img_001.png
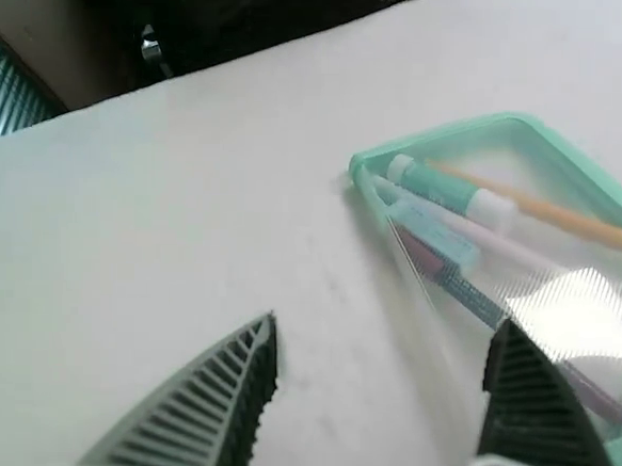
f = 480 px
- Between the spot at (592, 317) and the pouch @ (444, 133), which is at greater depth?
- the pouch @ (444, 133)
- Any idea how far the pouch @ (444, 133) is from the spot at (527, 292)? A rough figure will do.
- around 13 cm
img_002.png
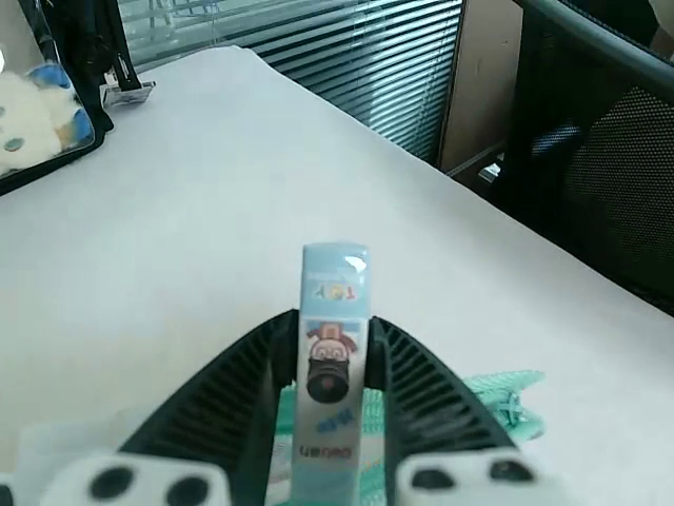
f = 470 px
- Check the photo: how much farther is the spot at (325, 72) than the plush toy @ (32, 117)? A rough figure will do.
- around 51 cm
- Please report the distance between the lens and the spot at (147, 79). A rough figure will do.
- around 64 cm
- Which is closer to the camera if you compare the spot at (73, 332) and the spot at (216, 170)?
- the spot at (73, 332)
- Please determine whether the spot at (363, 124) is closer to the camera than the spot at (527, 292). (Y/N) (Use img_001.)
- N
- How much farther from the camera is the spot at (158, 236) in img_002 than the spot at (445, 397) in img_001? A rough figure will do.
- 22 cm
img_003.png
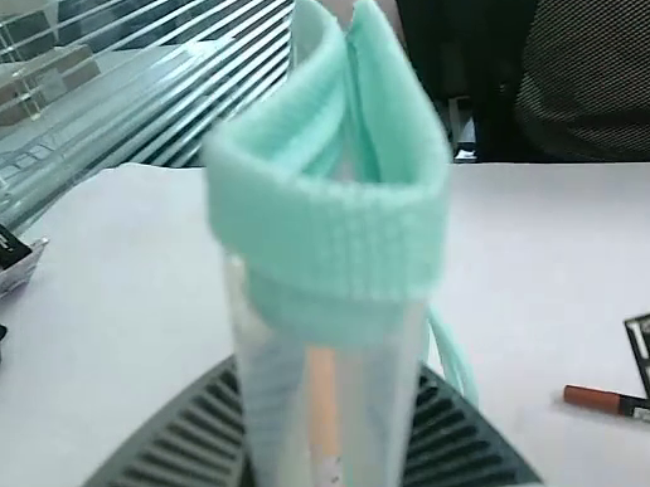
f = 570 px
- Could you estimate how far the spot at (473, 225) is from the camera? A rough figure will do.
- around 43 cm
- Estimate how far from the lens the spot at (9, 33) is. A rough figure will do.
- around 63 cm
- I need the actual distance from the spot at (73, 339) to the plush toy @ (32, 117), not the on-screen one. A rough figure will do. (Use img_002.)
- around 23 cm
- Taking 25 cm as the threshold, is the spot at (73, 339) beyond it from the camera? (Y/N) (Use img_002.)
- Y
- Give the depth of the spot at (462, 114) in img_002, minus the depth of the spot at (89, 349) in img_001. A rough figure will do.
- 90 cm
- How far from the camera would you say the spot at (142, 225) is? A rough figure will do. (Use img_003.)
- around 53 cm
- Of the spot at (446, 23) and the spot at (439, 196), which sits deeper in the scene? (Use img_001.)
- the spot at (446, 23)
